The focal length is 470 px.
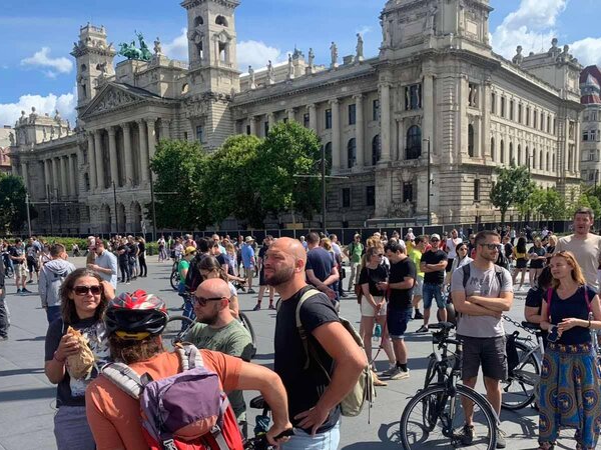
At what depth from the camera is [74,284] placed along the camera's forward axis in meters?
3.22

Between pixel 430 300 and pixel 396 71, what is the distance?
3716cm

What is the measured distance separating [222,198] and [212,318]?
127 feet

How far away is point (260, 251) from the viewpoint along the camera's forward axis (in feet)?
57.0

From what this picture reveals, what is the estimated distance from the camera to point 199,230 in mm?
49513

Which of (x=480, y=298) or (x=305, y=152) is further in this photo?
(x=305, y=152)

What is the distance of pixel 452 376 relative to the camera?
4.36 meters

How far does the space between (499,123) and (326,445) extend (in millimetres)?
48974

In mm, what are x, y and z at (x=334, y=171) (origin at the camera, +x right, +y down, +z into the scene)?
(3519, -5720, 50688)

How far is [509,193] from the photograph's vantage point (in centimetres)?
4062

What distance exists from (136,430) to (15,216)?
88758 millimetres

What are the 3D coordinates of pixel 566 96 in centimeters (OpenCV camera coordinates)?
(3284, -1595, 6038)

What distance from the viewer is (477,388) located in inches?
242

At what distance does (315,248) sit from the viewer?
8.59 m

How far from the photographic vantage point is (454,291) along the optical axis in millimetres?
4606

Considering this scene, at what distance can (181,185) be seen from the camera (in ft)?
151

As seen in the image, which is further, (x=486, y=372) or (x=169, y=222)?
(x=169, y=222)

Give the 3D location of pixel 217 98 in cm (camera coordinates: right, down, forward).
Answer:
(-1007, -1538, 5693)

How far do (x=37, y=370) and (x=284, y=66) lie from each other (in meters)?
69.0

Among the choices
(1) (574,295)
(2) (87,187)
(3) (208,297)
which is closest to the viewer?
(3) (208,297)

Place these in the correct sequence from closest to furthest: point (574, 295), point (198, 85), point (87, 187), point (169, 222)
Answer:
point (574, 295) < point (169, 222) < point (198, 85) < point (87, 187)

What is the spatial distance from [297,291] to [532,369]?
4.64 m
